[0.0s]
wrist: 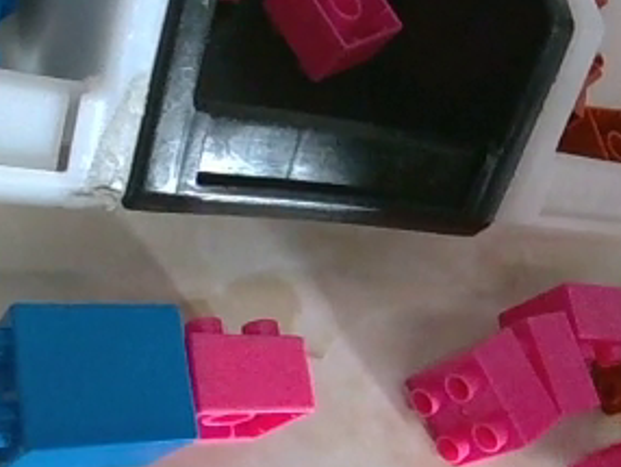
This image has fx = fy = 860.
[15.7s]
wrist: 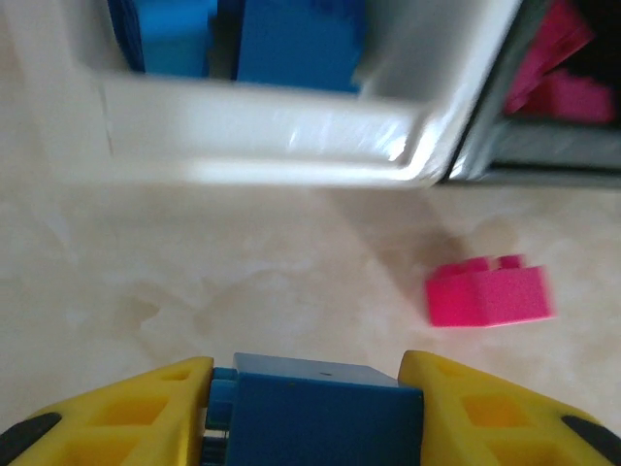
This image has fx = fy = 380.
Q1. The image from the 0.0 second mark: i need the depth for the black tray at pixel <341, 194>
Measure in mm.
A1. 235 mm

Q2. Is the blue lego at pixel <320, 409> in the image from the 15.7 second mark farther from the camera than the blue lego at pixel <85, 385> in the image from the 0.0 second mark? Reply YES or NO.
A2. NO

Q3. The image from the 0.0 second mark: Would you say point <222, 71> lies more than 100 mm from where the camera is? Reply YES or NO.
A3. YES

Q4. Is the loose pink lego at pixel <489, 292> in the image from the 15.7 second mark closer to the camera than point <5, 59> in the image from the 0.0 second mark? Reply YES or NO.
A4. YES

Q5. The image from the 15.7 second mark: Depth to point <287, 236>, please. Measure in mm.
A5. 146 mm

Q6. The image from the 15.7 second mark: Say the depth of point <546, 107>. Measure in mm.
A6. 161 mm

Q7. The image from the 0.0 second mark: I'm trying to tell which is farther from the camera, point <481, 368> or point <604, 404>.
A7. point <604, 404>

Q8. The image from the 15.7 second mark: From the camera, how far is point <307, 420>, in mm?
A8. 73 mm

